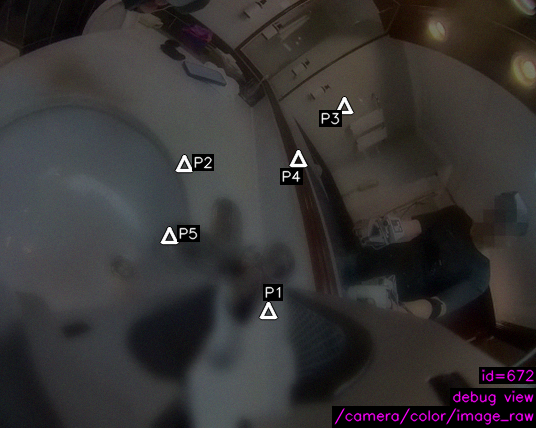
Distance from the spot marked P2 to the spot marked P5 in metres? Around 0.195 meters.
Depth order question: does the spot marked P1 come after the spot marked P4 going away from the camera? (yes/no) No.
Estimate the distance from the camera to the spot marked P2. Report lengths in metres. Around 0.233 meters.
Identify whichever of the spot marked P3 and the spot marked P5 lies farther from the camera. The spot marked P3.
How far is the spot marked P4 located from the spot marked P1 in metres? Around 0.319 meters.
